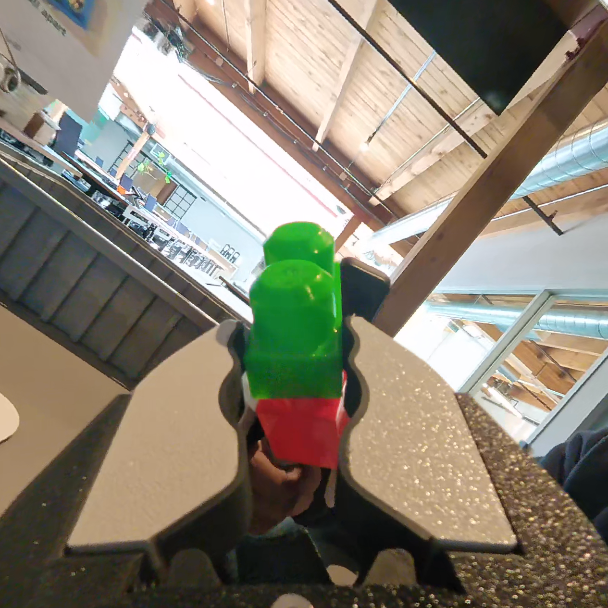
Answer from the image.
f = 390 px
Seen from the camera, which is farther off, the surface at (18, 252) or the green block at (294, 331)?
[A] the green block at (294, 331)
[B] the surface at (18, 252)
B
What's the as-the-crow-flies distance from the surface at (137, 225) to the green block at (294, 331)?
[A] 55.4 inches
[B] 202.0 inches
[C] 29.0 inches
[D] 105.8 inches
B
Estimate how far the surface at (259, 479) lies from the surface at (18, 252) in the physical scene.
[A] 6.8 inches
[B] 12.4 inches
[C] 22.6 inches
B
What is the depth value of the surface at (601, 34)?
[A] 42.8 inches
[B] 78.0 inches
B
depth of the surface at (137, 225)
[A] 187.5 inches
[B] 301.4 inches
A
